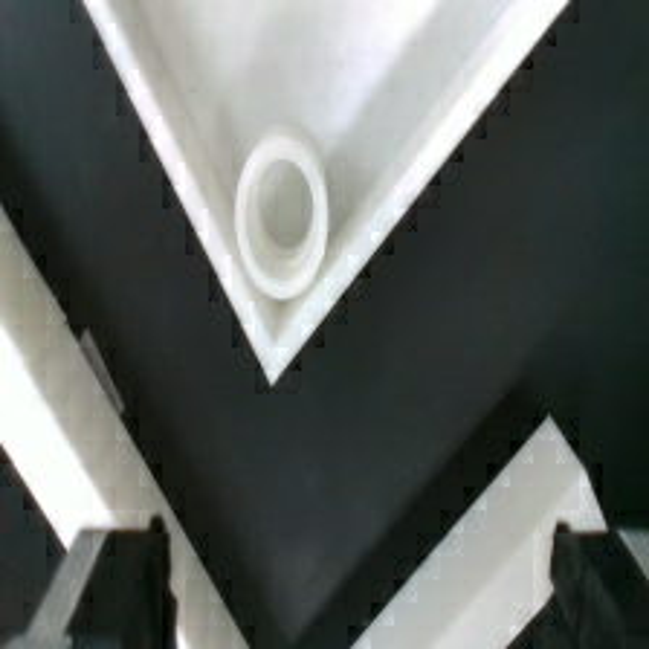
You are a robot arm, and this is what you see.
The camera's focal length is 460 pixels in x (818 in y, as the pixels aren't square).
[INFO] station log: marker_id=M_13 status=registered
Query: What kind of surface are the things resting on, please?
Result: A dark, flat surface
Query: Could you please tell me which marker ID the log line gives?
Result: The marker ID in the log line is M_13.
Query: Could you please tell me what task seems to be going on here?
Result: The robot seems to be handling or assembling white parts.
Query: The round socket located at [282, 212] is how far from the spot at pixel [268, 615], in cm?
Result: ~11.0 cm
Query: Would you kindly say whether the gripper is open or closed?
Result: The gripper is open.
